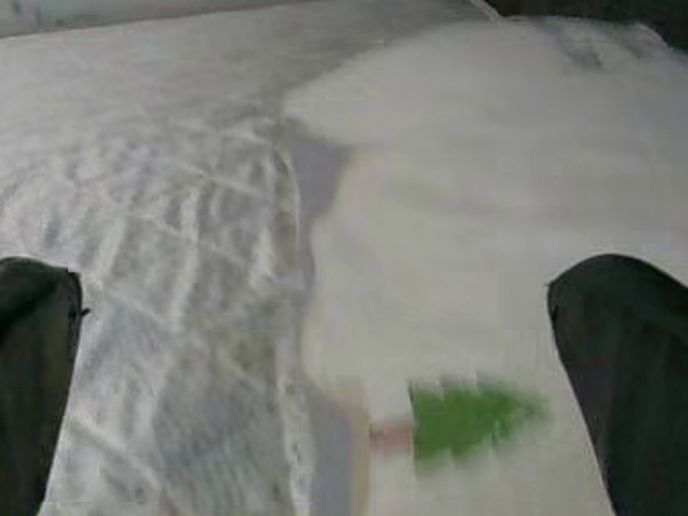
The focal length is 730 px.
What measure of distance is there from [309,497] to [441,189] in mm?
177

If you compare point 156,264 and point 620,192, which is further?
point 156,264

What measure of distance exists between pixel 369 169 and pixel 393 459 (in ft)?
0.63

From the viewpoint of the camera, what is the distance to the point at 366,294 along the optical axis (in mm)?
327

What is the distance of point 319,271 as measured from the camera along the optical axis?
37.1 centimetres

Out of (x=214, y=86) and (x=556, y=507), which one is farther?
(x=214, y=86)

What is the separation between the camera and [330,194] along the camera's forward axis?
1.334ft

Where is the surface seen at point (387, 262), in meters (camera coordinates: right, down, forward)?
(0.019, 0.002, 0.330)

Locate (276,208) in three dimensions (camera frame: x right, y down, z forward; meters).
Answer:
(-0.061, -0.044, 0.655)

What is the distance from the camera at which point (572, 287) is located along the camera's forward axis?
105mm

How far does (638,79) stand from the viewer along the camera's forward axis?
397mm

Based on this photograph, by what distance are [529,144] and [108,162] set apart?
541mm

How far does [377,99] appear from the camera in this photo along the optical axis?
0.47m

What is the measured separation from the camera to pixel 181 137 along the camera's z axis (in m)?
0.81

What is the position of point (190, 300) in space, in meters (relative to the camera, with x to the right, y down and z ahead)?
(-0.115, 0.032, 0.541)

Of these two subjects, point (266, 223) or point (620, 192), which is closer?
point (620, 192)

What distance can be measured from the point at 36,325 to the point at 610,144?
0.30 metres

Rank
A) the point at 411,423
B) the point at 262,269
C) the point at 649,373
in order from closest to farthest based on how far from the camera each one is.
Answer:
the point at 649,373 → the point at 411,423 → the point at 262,269

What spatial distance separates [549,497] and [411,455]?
0.04 metres

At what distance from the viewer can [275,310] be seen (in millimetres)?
527

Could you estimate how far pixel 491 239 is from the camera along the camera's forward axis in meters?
0.31

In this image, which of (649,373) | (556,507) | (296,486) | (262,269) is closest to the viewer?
(649,373)

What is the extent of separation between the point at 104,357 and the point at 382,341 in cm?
26.4
